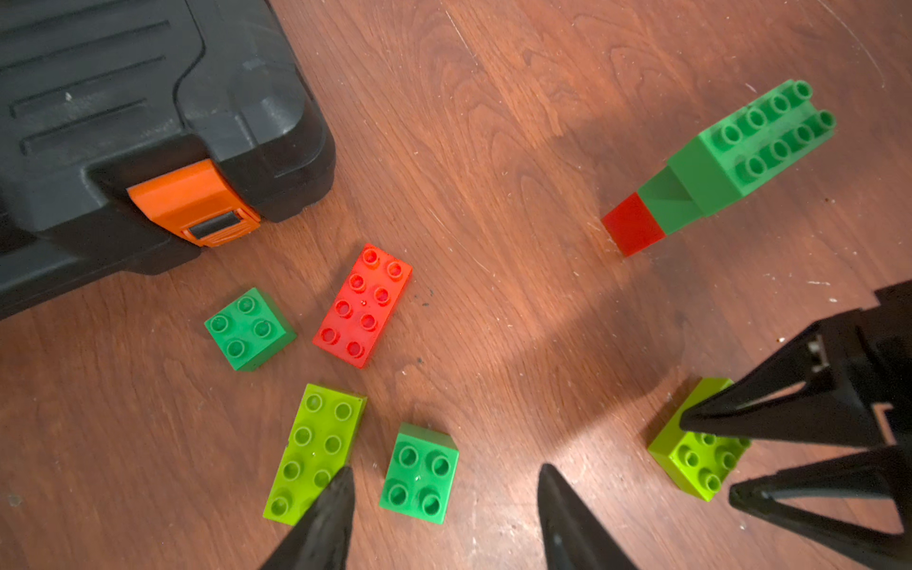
Turning the picture 90 degrees clockwise into portrait, which half would hold the green square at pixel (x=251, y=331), the bottom or top?
Answer: top
Which side of the gripper, from the camera's view, would an incorrect description put the green square on, right or left?
Answer: right
